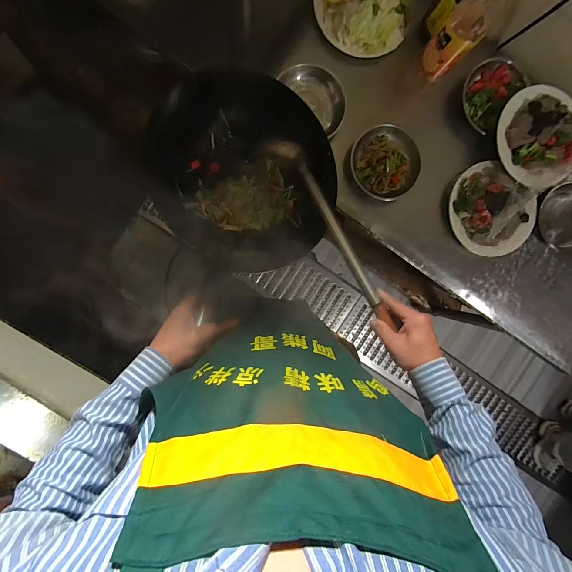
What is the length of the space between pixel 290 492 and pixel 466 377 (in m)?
1.85

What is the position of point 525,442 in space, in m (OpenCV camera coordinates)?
(1.402, 0.919, 1.818)

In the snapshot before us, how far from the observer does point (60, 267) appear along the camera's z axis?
1.58m

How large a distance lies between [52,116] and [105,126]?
0.794 feet

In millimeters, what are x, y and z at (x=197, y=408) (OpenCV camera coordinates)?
(-91, 125, 308)

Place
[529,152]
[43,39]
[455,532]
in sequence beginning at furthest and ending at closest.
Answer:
[43,39] > [529,152] > [455,532]

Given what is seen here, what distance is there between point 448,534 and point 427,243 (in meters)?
0.76

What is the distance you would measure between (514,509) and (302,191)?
0.65 metres

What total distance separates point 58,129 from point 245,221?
1.61m

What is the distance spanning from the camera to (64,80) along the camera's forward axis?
60.21 inches

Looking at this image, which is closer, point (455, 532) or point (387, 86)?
point (455, 532)

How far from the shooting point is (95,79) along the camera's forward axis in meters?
1.58

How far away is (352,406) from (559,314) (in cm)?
87.7

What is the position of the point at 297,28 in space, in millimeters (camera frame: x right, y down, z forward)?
(27, -623, 748)

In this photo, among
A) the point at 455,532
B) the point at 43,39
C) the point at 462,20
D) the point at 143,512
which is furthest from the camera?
the point at 43,39

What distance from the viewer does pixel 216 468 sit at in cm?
23.6

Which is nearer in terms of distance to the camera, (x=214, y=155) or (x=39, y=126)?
(x=214, y=155)

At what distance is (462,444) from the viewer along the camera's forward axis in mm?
427

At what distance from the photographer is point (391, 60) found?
790 millimetres

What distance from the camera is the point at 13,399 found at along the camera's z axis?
70.3 centimetres

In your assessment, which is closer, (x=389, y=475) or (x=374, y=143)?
(x=389, y=475)

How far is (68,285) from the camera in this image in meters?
1.60

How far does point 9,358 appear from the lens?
2.430 feet
